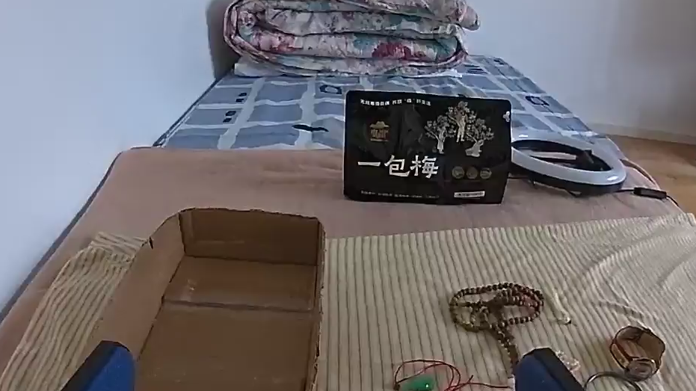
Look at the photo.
<question>Seen in the photo, is the cardboard box at (216, 307) positioned left or right of the black snack bag at (428, 149)?</question>
<answer>left</answer>
<question>To land on the black snack bag at (428, 149), should the cardboard box at (216, 307) move up or down on screen?</question>
<answer>up</answer>
<question>Is the black snack bag at (428, 149) wider than 40 cm across? Return a boolean.</question>
<answer>false</answer>
